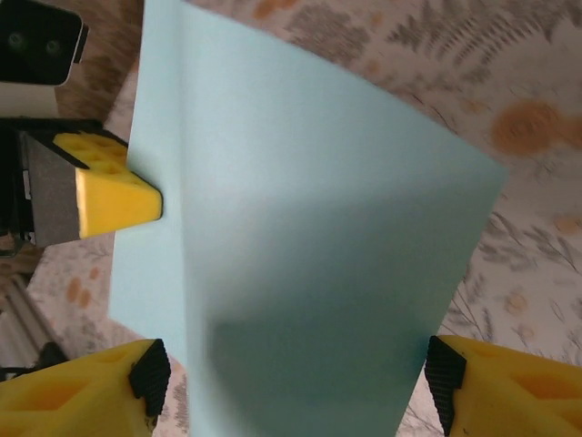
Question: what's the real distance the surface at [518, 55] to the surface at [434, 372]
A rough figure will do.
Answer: 29 cm.

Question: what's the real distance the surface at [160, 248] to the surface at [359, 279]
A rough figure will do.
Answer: 13 cm.

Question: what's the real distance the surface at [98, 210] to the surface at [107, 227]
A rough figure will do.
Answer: 1 cm.

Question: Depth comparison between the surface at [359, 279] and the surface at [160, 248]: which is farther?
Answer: The surface at [160, 248].

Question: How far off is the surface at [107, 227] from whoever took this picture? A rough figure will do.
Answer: 17 cm.

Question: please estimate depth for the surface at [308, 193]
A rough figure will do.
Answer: 9 cm.

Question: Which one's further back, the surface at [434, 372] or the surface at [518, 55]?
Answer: The surface at [518, 55].

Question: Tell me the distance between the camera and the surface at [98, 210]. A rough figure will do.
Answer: 17 cm.

